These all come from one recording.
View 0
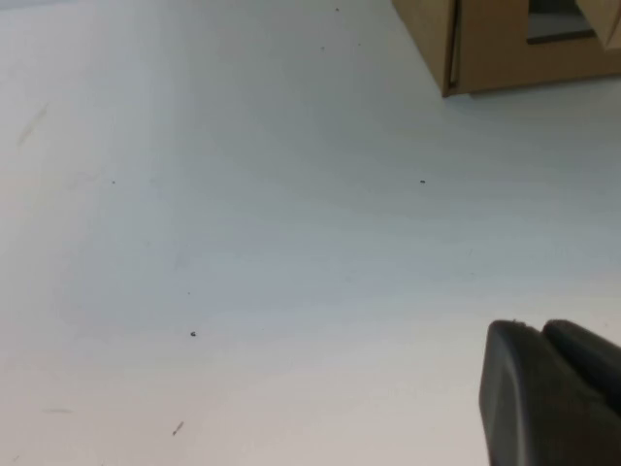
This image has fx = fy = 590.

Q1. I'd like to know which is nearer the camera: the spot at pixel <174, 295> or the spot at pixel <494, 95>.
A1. The spot at pixel <174, 295>

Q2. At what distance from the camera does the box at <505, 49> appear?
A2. 0.353 m

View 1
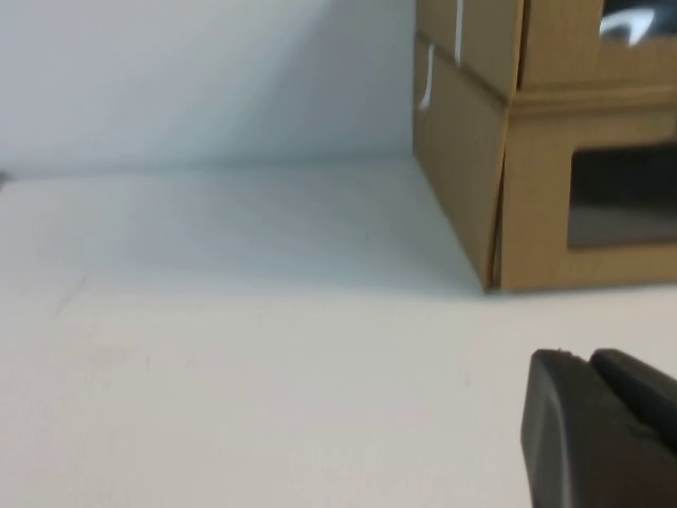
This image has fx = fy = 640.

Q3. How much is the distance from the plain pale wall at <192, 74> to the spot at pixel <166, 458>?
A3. 0.371 m

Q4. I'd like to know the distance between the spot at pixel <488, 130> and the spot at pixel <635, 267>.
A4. 0.118 m

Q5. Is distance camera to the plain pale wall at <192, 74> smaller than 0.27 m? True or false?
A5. False

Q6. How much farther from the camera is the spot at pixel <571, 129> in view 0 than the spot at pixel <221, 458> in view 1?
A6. 0.095 m

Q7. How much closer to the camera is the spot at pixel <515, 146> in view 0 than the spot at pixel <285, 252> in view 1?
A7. 0.075 m

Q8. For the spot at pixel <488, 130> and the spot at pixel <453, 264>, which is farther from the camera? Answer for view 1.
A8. The spot at pixel <453, 264>

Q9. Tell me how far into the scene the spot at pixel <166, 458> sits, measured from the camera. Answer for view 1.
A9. 0.263 m

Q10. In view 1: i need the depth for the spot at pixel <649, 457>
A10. 0.079 m

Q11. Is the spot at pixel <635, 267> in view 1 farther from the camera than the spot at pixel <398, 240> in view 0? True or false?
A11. True

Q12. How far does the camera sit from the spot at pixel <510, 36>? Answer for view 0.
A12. 0.348 m

